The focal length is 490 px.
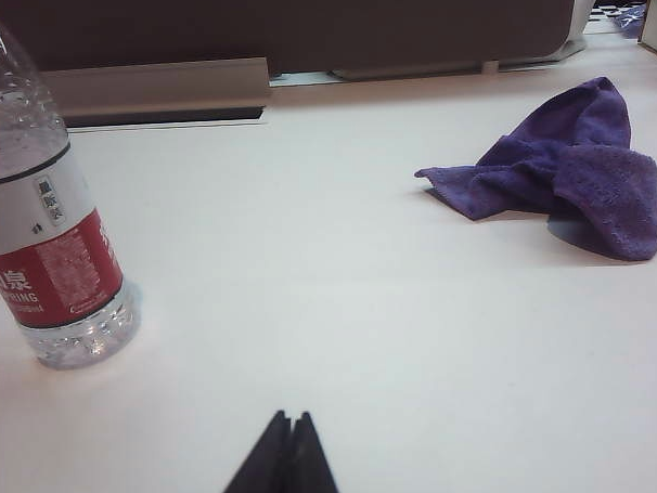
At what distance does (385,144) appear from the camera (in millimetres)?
541

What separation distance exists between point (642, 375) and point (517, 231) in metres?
0.146

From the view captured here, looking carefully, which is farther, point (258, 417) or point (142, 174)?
point (142, 174)

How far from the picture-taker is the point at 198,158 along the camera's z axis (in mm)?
554

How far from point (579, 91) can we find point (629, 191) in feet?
0.579

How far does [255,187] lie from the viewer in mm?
483

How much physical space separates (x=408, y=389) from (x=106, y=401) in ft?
0.548

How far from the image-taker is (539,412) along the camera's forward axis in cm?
24.8

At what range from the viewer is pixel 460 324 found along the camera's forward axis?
0.995 feet

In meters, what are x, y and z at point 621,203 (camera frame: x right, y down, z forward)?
(0.200, -0.030, 0.334)

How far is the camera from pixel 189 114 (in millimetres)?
684

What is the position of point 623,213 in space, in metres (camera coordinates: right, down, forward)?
(0.202, -0.022, 0.334)

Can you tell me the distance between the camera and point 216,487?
0.762 ft

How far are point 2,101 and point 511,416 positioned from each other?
0.927ft

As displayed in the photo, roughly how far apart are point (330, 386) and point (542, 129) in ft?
1.177

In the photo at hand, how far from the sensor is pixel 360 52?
70.6 cm

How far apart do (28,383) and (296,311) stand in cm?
16.3

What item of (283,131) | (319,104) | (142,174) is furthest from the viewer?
(319,104)

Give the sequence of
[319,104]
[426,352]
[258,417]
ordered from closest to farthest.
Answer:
[258,417], [426,352], [319,104]

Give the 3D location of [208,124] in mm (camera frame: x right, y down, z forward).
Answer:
(-156, -160, 646)

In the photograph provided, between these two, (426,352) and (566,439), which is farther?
(426,352)

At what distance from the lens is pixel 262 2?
2.200ft

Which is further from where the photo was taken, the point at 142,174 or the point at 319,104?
the point at 319,104
